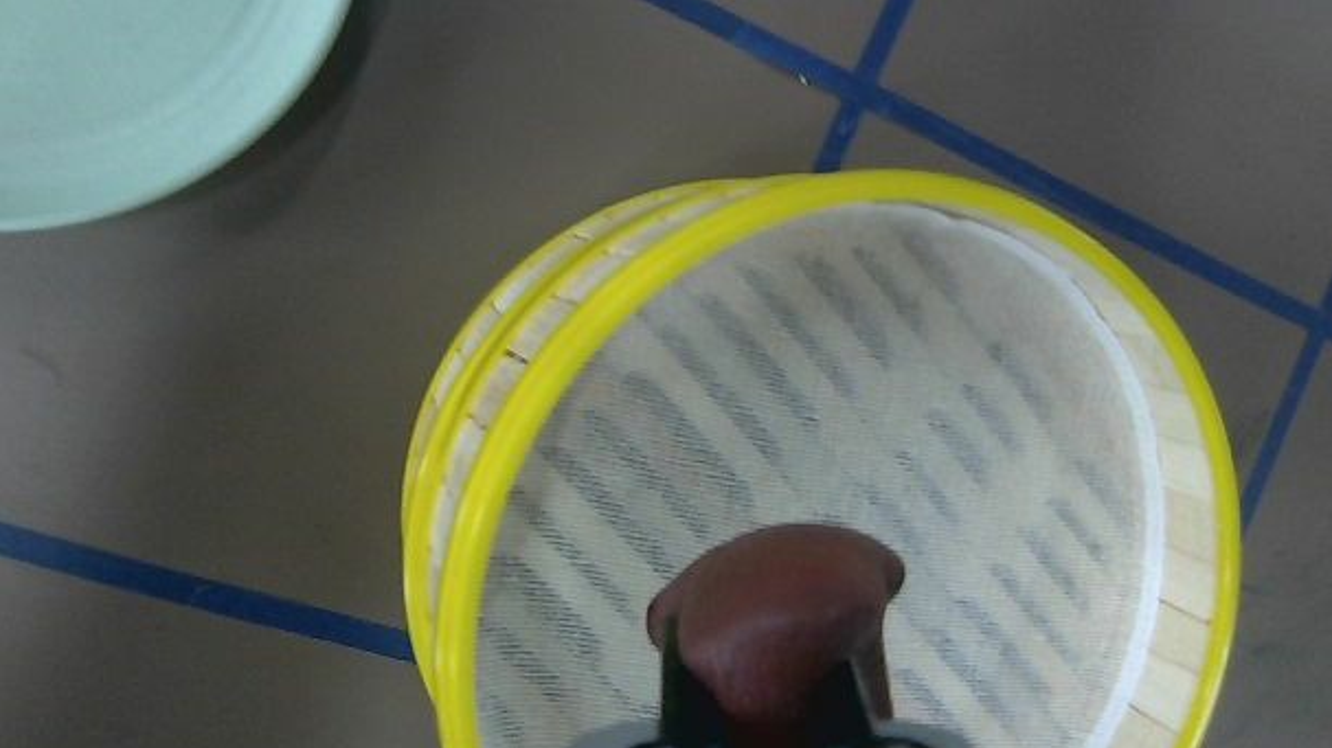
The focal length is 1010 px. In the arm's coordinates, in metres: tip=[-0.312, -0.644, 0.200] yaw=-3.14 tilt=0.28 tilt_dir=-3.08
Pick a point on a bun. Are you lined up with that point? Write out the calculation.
Bun: at (775, 617)
Going straight down, the gripper lands at: (607, 506)
Gap right in the image ≈ -0.004 m
Gap up in the image ≈ 0.018 m, after correcting for the viewing angle (in raw pixels, the point is below the landing spot)
Image right, in the arm's axes = (cos(yaw), sin(yaw)) = (cos(-3.14), sin(-3.14)) = (-1.000, -0.002)
Image up, in the arm's axes = (-sin(yaw), cos(yaw)) = (0.002, -1.000)
Move = gap right × image right + gap up × image up = -0.004 × (-1.000, -0.002) + 0.018 × (0.002, -1.000) = (0.004, -0.018) m
Target = tip + move = (-0.312, -0.644) + (0.004, -0.018) = (-0.308, -0.662) m
Distance to move = √(0.004² + (-0.018)²) = 0.018 m
Lined up (within 0.02 m)? 0.018 < 0.02, so yes
